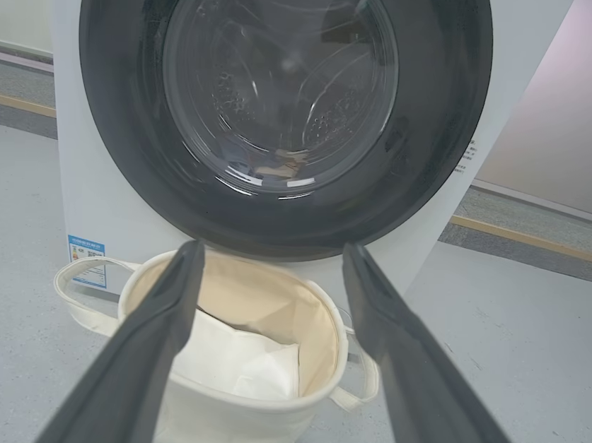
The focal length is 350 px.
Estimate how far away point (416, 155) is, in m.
0.435
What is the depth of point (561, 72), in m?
1.226
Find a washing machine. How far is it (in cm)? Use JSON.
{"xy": [288, 97], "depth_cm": 49.0}
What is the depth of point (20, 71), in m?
1.324
